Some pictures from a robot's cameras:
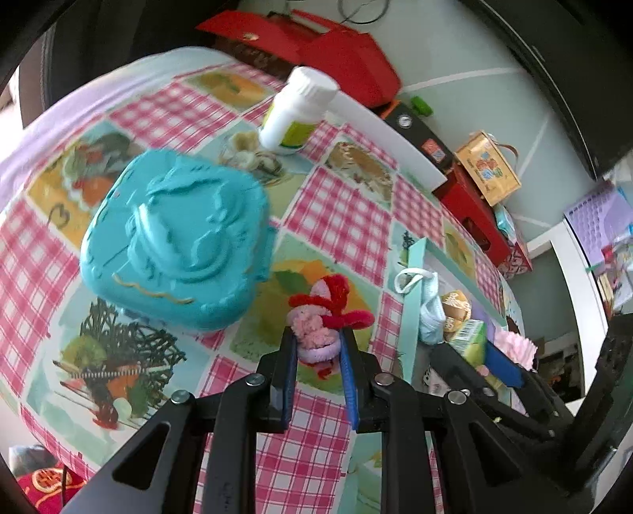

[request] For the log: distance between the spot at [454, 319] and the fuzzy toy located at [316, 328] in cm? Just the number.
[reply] 21.0
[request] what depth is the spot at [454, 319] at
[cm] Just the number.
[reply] 24.4
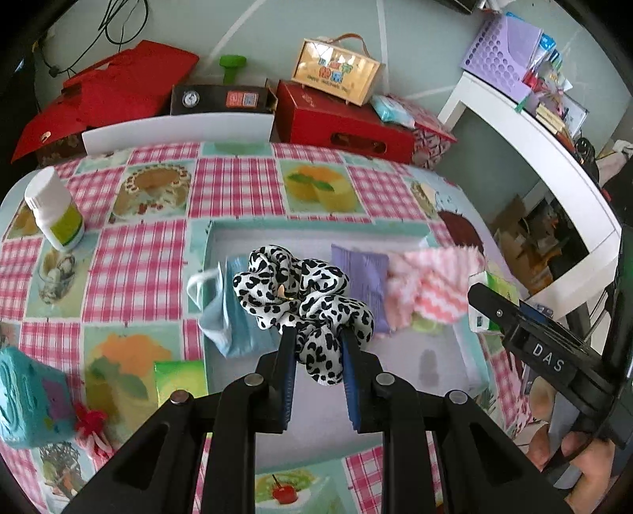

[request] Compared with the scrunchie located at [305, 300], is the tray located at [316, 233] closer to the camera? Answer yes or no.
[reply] no
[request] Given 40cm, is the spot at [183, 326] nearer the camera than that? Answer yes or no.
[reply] yes
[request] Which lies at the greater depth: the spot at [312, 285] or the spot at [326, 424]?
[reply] spot at [326, 424]
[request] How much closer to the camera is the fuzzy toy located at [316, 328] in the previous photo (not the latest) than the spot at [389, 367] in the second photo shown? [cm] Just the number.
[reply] 11.6
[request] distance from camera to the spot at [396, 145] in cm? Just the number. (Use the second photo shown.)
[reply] 52.7
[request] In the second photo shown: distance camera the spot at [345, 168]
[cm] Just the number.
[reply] 38.8
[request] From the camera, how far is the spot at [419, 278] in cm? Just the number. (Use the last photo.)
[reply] 22.5
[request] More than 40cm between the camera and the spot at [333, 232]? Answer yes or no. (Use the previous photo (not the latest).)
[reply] no
